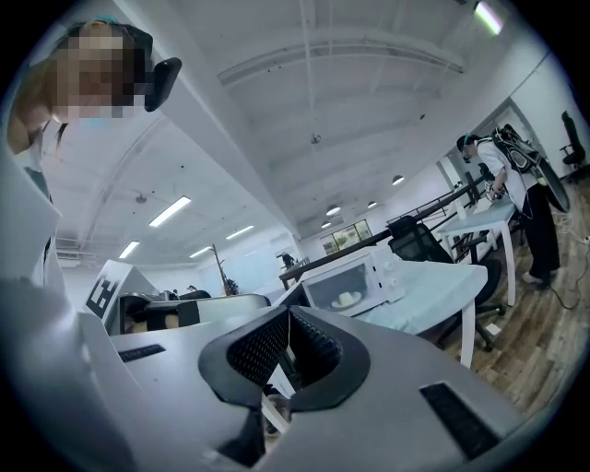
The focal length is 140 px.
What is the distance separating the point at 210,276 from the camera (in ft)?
16.119

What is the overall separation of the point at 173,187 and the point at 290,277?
3338 mm

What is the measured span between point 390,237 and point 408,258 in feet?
0.914

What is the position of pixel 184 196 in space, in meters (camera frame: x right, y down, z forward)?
(-1.966, -0.725, 2.104)

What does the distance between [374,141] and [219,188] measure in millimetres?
4763

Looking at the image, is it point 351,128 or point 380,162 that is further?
point 380,162

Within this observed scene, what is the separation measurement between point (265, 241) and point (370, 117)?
5317mm

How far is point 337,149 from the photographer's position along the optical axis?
3487mm

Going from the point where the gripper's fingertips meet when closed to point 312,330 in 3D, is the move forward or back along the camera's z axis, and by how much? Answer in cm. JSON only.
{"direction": "back", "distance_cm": 3.0}

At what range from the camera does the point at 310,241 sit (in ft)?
19.655

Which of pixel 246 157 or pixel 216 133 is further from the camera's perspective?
pixel 246 157

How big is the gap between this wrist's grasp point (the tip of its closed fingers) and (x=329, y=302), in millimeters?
627

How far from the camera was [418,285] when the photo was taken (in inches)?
20.61

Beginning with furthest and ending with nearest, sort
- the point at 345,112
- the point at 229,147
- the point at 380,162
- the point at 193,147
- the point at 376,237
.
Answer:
the point at 380,162 > the point at 345,112 > the point at 193,147 > the point at 376,237 > the point at 229,147

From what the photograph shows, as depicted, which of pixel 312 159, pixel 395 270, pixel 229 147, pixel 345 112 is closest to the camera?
pixel 395 270

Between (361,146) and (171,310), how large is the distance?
16.227 ft

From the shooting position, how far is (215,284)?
15.792ft

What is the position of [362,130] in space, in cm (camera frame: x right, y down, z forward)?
(184.4, -284.0, 297.0)

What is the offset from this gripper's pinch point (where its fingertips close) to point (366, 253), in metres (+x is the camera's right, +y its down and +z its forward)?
(0.337, 0.020, 0.482)

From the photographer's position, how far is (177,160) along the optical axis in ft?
6.749

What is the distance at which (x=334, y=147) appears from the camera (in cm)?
339.6

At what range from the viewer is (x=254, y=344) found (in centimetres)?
6.7

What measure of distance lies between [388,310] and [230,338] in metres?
0.659

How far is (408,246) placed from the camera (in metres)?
1.139

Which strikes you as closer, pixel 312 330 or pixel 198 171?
pixel 312 330

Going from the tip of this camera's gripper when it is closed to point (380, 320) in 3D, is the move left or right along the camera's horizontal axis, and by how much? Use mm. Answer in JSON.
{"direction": "right", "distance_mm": 348}

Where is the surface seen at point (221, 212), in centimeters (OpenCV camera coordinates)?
(-240.3, -81.6, 433.9)
